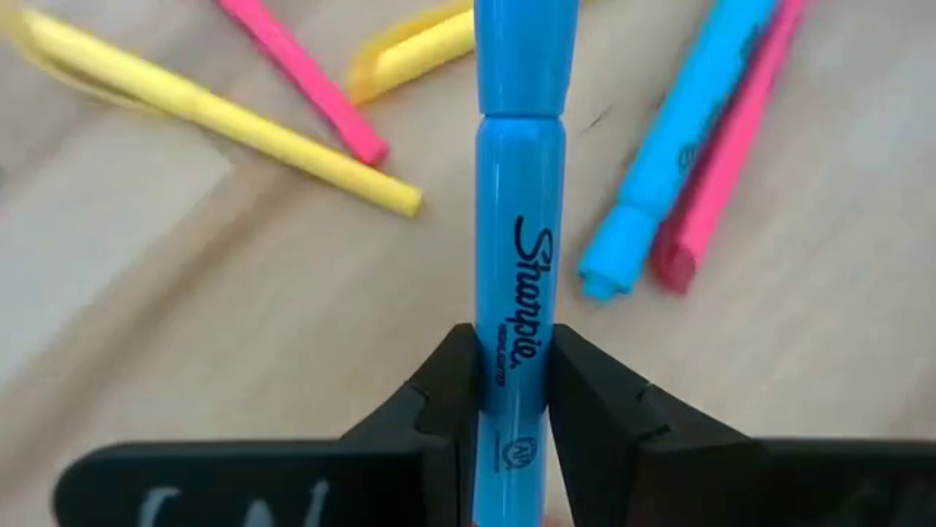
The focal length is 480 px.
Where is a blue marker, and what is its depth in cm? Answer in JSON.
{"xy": [670, 167], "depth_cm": 14.5}
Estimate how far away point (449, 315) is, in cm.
15.3
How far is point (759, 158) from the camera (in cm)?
16.5
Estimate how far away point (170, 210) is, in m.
0.148
